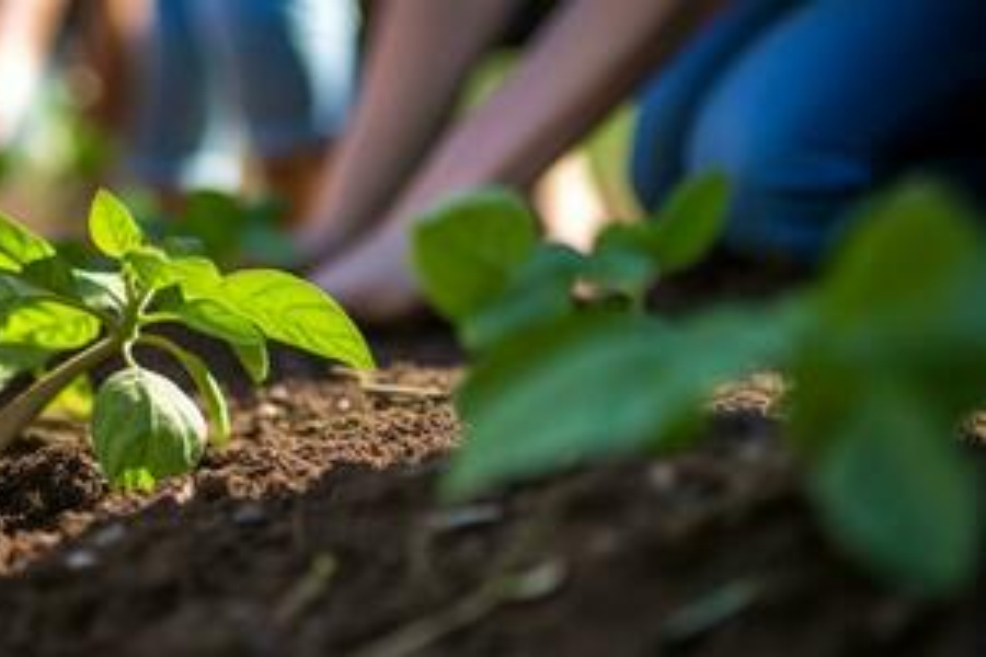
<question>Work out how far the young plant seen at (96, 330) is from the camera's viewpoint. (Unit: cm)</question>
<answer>roughly 88.5 centimetres</answer>
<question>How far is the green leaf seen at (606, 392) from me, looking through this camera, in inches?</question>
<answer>roughly 24.8 inches</answer>
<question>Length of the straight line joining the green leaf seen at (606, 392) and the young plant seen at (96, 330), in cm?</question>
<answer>roughly 28.9 centimetres</answer>
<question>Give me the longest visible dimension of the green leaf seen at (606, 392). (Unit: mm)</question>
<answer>roughly 89 millimetres</answer>
